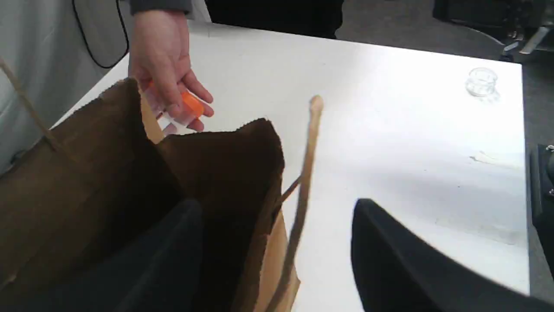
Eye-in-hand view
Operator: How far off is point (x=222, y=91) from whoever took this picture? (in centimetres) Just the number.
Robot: 69.0
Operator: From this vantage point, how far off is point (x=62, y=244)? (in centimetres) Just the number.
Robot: 27.4
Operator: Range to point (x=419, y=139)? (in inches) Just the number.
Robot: 22.2
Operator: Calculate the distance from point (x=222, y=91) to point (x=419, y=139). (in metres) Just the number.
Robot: 0.336
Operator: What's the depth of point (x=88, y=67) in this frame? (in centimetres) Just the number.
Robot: 141.2
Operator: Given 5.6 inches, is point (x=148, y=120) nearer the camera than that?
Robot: No.
